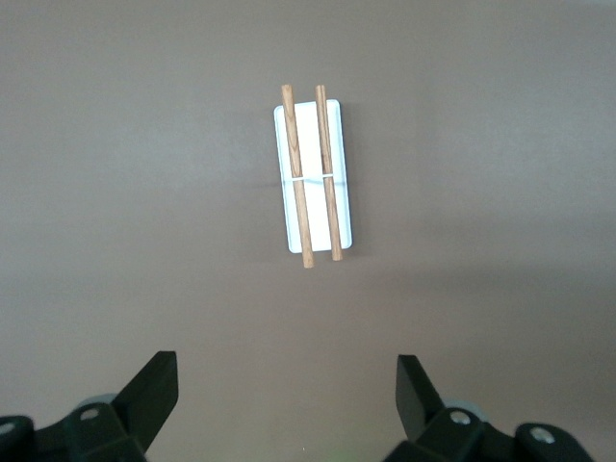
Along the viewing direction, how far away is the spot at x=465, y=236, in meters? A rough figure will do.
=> It's 0.62 meters away.
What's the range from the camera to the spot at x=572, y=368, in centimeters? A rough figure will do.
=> Depth: 63 centimeters.
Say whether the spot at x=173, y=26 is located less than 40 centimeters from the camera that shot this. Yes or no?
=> No.
